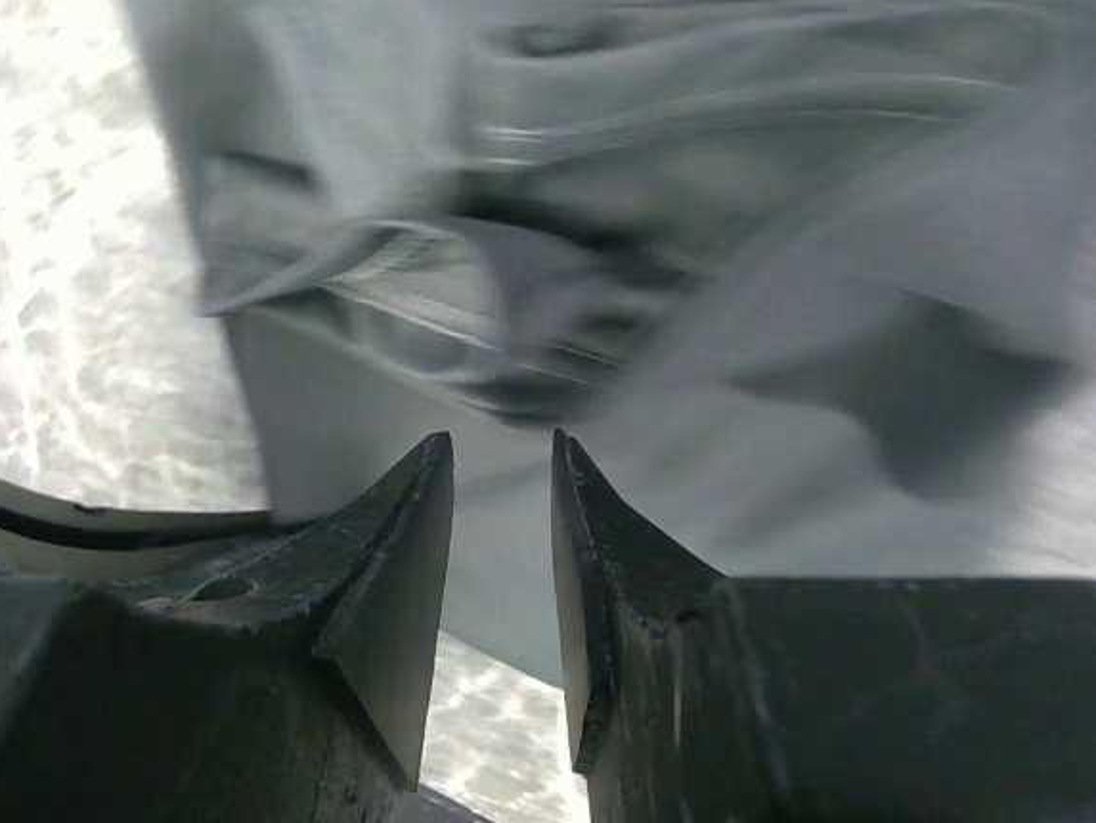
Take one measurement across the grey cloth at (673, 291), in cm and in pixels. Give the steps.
Real size ≈ 20.6 cm
Edge pixels: (203, 291), (1074, 291)
Apparent size = 1074 − 203 = 871 px
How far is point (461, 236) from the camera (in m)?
0.160
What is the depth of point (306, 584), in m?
0.076
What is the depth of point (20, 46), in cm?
21.5
